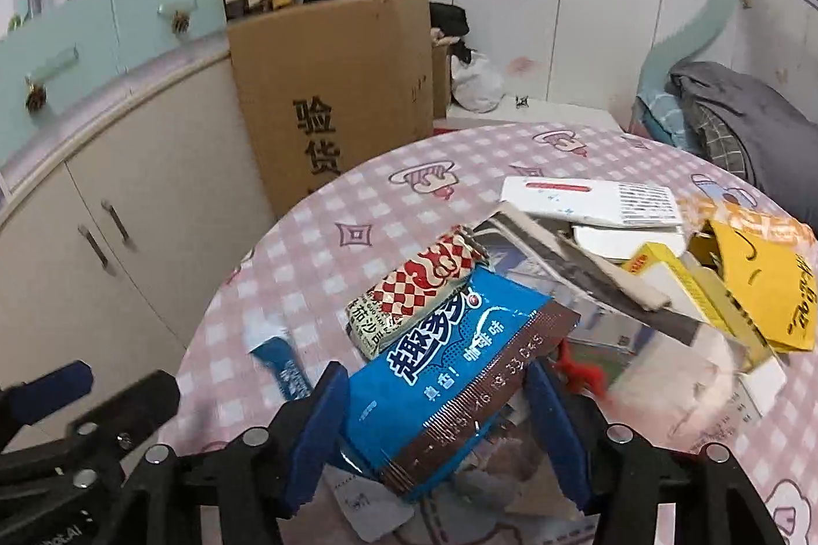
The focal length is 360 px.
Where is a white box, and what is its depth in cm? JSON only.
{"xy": [587, 202], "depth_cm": 17.9}
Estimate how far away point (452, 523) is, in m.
0.11
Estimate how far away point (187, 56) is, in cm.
61.9
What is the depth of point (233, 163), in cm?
81.5
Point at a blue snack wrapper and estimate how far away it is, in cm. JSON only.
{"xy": [454, 359], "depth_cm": 12.2}
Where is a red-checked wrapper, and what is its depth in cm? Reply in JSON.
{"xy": [419, 289], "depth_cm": 13.9}
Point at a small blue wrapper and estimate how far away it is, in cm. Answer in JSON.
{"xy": [282, 368], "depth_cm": 14.9}
